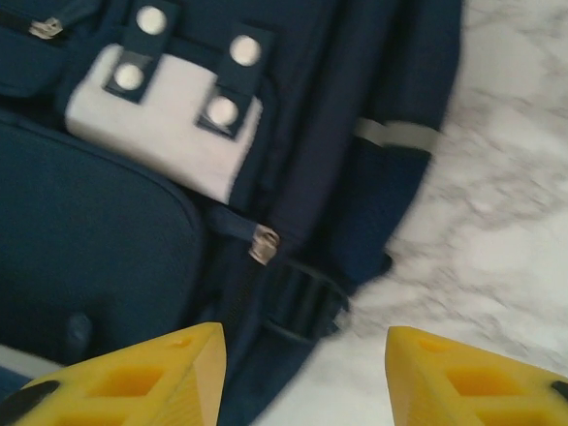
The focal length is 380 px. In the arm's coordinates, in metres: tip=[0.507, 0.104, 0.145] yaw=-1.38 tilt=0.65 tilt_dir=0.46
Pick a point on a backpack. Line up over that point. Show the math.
Backpack: at (216, 128)
Spot straight below the gripper: (342, 302)
Error right in the picture ≈ -0.062 m
Error up in the picture ≈ 0.083 m
Picture right, in the arm's axes = (cos(yaw), sin(yaw)) = (cos(-1.38), sin(-1.38)) = (0.190, -0.982)
Picture up, in the arm's axes = (-sin(yaw), cos(yaw)) = (0.982, 0.190)
Move = error right * picture right + error up * picture up = -0.062 * (0.190, -0.982) + 0.083 * (0.982, 0.190) = (0.070, 0.077) m
Goal = tip + move = (0.507, 0.104) + (0.070, 0.077) = (0.577, 0.181) m
Length of the move = sqrt(0.070^2 + 0.077^2) = 0.104 m
Already lined up (within 0.02 m)? 0.104 >= 0.02, so no
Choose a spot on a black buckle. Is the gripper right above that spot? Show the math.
Black buckle: at (304, 300)
Spot straight below the gripper: (342, 302)
Error right in the picture ≈ -0.016 m
Error up in the picture ≈ 0.000 m
Picture right, in the arm's axes = (cos(yaw), sin(yaw)) = (cos(-1.38), sin(-1.38)) = (0.190, -0.982)
Picture up, in the arm's axes = (-sin(yaw), cos(yaw)) = (0.982, 0.190)
Move = error right * picture right + error up * picture up = -0.016 * (0.190, -0.982) + 0.000 * (0.982, 0.190) = (-0.003, 0.016) m
Goal = tip + move = (0.507, 0.104) + (-0.003, 0.016) = (0.504, 0.120) m
Length of the move = sqrt((-0.003)^2 + 0.016^2) = 0.016 m
Lined up (within 0.02 m)? 0.016 < 0.02, so yes
